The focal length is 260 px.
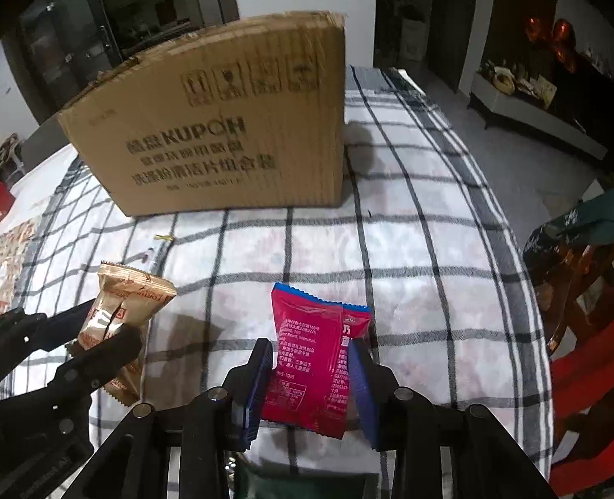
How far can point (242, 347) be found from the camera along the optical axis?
6.69 inches

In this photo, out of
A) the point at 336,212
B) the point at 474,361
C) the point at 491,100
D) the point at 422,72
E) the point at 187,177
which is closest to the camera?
the point at 474,361

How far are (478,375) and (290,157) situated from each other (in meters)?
0.21

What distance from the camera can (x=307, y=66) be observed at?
11.8 centimetres

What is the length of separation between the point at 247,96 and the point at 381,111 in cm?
25.5

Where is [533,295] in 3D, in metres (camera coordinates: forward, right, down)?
(0.164, 0.203, 0.035)

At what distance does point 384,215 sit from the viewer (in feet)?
0.72

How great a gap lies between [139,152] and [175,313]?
0.442 feet

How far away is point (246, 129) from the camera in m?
0.16

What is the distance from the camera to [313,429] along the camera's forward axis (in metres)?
0.11

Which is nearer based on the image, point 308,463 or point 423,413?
point 423,413

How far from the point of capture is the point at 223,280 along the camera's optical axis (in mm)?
199

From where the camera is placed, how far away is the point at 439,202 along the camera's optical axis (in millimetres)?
225

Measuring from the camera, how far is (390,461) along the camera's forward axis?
11.9 centimetres

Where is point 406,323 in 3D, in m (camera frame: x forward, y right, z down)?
(0.170, 0.071, 0.051)

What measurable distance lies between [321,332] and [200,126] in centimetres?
15.1

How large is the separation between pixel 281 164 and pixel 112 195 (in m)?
0.18

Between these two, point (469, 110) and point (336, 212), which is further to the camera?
point (469, 110)

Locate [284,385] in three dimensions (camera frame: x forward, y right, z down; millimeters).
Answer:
(111, -11, 64)

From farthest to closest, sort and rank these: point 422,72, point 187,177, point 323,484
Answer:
1. point 422,72
2. point 187,177
3. point 323,484

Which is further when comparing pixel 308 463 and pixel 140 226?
pixel 140 226

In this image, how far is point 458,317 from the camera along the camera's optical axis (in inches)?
6.60

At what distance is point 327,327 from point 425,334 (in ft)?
0.28
